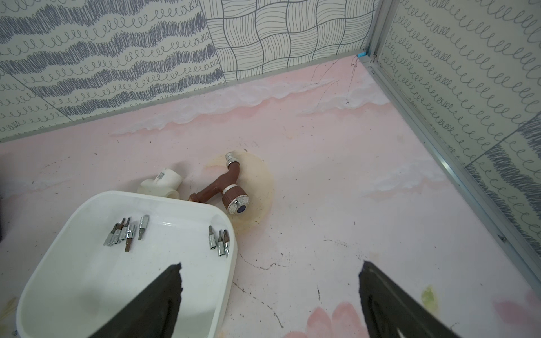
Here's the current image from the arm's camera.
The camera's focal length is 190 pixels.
(1) I'd like to know the distance between point <145, 270> and point <442, 293>. Report lengths in cm.
Solution: The distance is about 39.8 centimeters.
(2) Give me the range from the camera to point <370, 289>. Report lengths in cm.
Solution: 8.6 centimeters, roughly.
(3) Let me know the depth of point <266, 160>. Report lengths in cm.
Solution: It's about 35.2 centimeters away.
(4) Distance of point <370, 289> relative to point <281, 185>? Report lengths in cm.
Solution: Around 24.1 centimeters.
(5) How far apart are point <365, 37> and point <266, 160> in real space, point to point? Report lengths in cm.
Solution: 41.5 centimeters or so.
(6) What's the camera's distance to point <145, 270>? Report lengths in cm.
Solution: That's 27.9 centimeters.
(7) Please identify which of point <365, 37> and point <442, 293> is nearest the camera.
Solution: Point <442, 293> is nearer.
